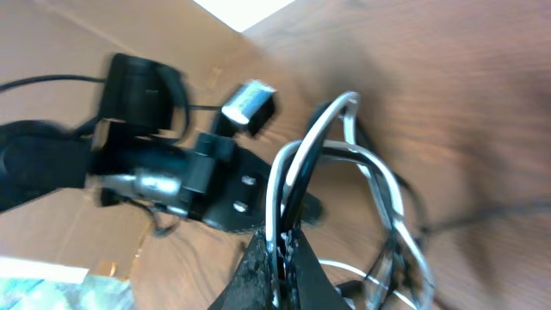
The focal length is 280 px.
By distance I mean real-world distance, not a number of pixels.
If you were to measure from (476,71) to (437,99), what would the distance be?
0.036m

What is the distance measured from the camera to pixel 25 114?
65.4 centimetres

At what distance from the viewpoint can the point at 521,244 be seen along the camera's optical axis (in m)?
0.174

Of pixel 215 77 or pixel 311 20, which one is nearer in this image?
pixel 311 20

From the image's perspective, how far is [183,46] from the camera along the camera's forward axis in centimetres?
81.4

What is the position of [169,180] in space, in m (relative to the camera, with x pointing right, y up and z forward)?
(-0.082, -0.021, 0.220)

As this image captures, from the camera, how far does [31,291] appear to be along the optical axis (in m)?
0.695

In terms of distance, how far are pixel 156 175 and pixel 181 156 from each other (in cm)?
2.4

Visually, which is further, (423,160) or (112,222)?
(112,222)

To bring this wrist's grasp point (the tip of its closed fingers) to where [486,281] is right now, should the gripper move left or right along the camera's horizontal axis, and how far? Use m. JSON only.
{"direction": "right", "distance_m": 0.140}

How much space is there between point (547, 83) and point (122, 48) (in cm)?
83.7

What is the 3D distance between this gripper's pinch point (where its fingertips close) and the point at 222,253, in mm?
381

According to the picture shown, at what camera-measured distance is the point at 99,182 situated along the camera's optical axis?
236mm

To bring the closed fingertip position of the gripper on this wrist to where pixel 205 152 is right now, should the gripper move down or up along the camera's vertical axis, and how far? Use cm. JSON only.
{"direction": "up", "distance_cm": 3.5}

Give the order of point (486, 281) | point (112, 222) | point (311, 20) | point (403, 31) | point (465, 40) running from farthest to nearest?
point (112, 222)
point (311, 20)
point (403, 31)
point (465, 40)
point (486, 281)

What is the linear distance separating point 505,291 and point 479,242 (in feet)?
0.101

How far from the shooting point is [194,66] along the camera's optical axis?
2.739ft

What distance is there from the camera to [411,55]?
0.299 m

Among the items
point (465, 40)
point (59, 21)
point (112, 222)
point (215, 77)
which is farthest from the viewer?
point (215, 77)

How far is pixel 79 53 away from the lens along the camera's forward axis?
69.4 centimetres

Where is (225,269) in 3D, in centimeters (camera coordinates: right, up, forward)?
(-7.2, -17.6, 42.2)

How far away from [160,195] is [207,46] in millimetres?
729

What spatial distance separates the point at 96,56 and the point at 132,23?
0.420 ft

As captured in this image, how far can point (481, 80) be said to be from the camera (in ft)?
0.760

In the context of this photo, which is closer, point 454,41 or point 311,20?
point 454,41

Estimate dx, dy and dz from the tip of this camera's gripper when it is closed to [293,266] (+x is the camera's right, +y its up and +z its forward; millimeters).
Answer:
(6, 5, -21)

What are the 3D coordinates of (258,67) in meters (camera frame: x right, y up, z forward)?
(-0.032, 0.193, 0.626)
